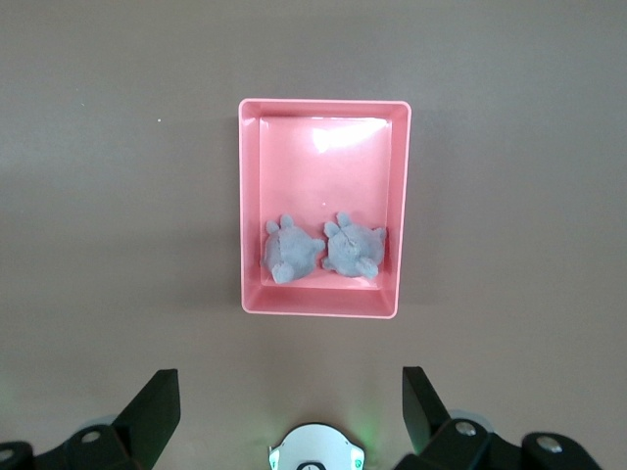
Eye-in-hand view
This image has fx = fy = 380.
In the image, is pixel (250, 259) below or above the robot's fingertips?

above

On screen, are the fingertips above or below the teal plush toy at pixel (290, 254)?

below

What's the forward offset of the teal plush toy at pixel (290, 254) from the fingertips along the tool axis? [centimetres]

44.3 centimetres

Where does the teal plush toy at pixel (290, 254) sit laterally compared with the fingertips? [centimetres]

left: 2.5 centimetres

